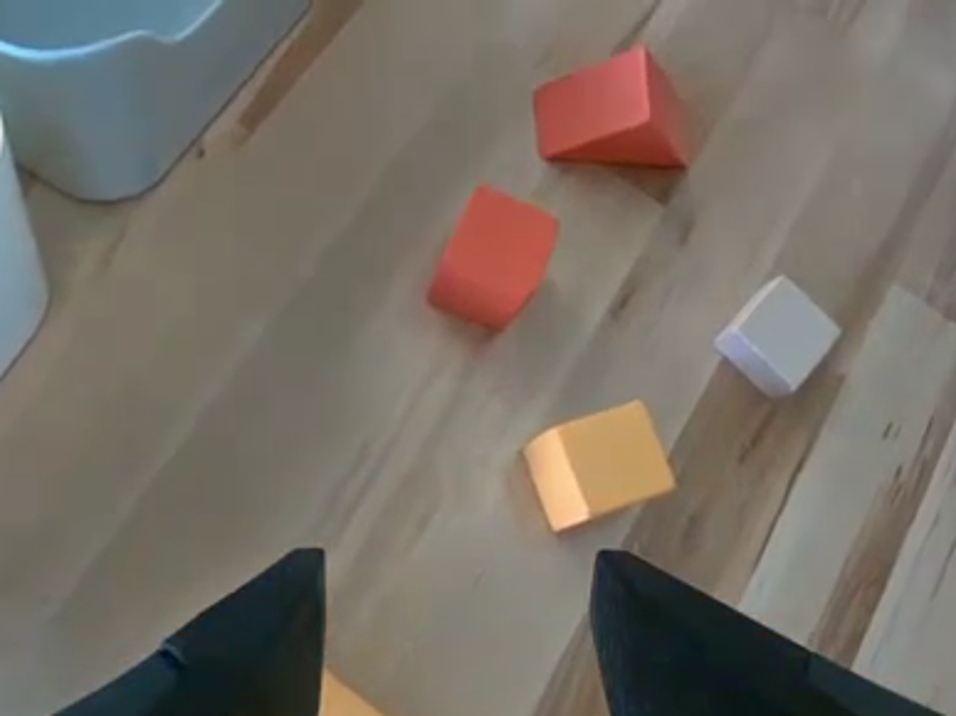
Operator: Horizontally speaking, is the orange block seen at 608,112 between the plain light-wood cube seen at 774,344 and the left edge of the image?
Robot: yes
Operator: If the photo were read like a map with north at the top, which of the orange block seen at 608,112 or the plain light-wood cube seen at 774,344 would be further south?
Robot: the plain light-wood cube
Operator: If a visual-servo error is the plain light-wood cube seen at 774,344's pixel position minus the orange block seen at 608,112's, does the x part of that error point right or left?
Robot: right
